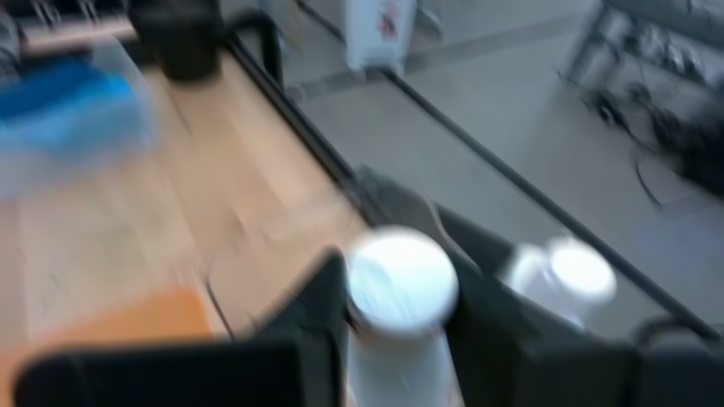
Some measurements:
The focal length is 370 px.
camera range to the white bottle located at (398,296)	8.1 centimeters
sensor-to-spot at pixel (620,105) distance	215.8 centimeters
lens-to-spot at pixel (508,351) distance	6.1 centimeters
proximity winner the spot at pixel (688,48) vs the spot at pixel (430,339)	the spot at pixel (430,339)
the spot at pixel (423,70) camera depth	231.7 centimeters
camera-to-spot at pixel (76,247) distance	34.7 centimeters
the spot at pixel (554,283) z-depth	14.4 centimeters
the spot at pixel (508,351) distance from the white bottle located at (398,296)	2.6 centimeters
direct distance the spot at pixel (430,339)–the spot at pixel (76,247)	39.0 centimeters
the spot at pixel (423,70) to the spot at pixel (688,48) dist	149.8 centimeters
